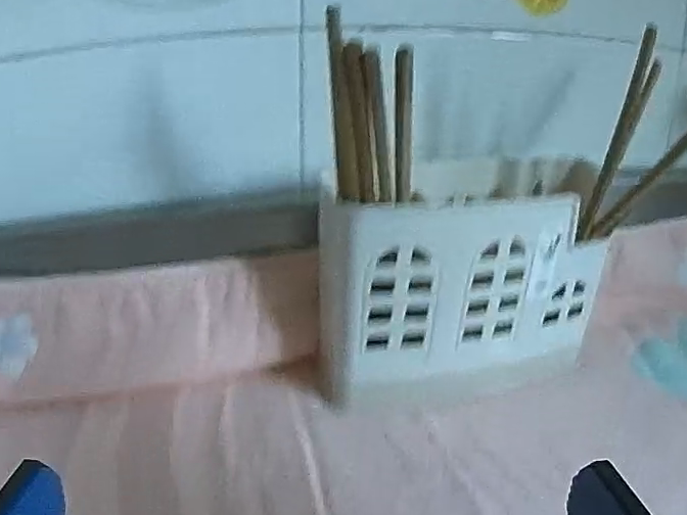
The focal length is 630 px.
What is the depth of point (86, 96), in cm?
35.6
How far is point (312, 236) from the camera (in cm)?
41.2
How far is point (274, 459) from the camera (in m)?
0.359
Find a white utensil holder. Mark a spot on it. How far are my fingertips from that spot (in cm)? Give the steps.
Where the fingertips would meet: pixel (314, 455), depth ≈ 13.1 cm
White utensil holder: pixel (465, 290), depth ≈ 36.5 cm
Ahead = object depth - fingertip depth = 36.5 - 13.1 = 23.4 cm
Right of the fingertips ≈ 8.9 cm
Down from the fingertips ≈ -3.5 cm
Straight-line distance = √(ahead² + right² + down²) = √(23.4² + 8.9² + (-3.5)²) = 25.3 cm
